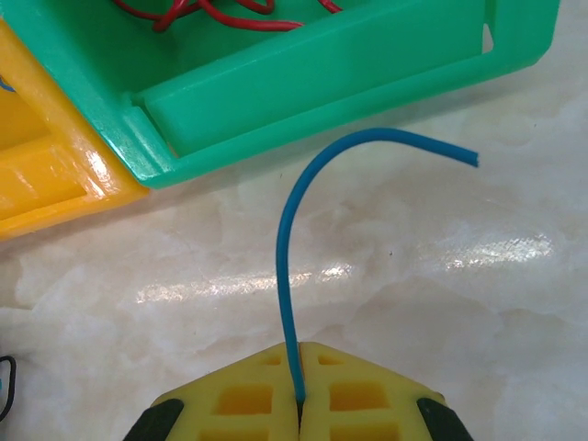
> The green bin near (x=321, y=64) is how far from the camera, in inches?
That's 3.6in.
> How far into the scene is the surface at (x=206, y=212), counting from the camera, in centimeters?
Roughly 14.1cm.
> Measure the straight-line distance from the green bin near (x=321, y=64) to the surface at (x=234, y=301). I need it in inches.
3.5in
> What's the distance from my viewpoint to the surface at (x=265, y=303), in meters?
Maybe 0.134m.
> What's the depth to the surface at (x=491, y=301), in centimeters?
Estimated at 11.7cm.
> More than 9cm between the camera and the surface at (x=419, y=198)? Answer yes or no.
yes
